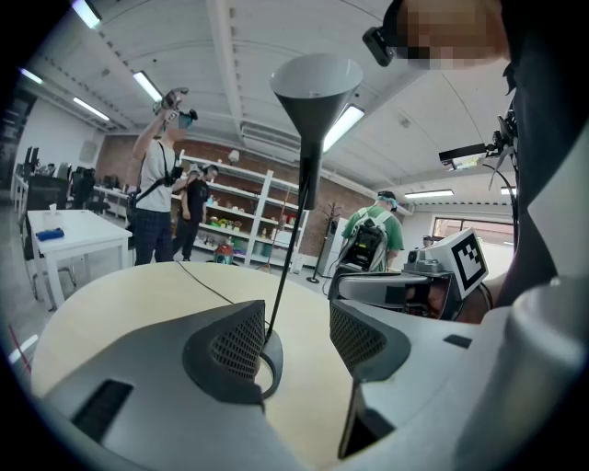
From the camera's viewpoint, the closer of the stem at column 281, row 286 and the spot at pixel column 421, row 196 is the stem at column 281, row 286.
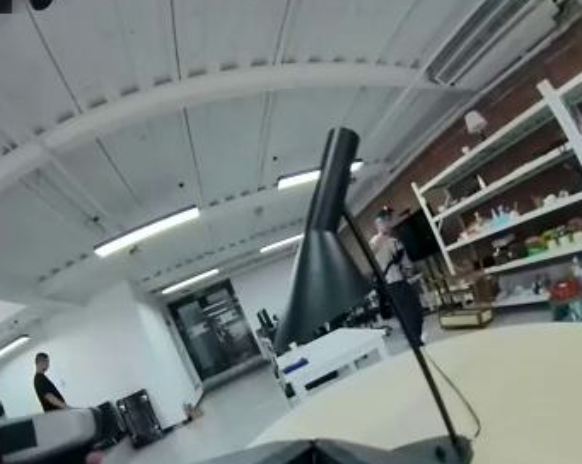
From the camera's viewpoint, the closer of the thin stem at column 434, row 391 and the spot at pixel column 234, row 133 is the thin stem at column 434, row 391.
